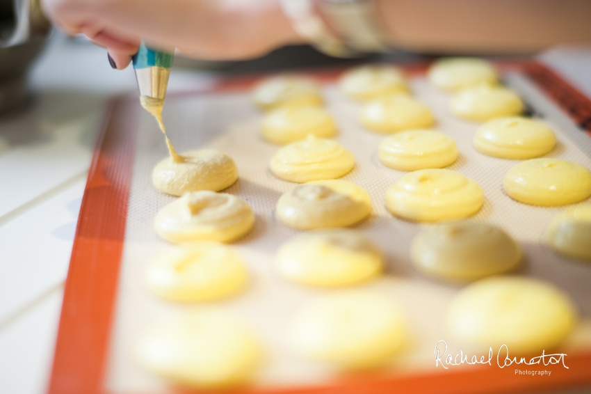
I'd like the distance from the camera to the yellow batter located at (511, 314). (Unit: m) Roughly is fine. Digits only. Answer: 0.24
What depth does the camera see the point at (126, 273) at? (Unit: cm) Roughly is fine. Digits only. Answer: 28
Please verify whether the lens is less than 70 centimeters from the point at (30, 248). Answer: Yes
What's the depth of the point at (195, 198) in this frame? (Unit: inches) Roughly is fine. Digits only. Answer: 12
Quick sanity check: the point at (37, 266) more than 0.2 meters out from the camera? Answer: Yes
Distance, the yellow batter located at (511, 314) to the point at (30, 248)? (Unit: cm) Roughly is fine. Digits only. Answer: 18
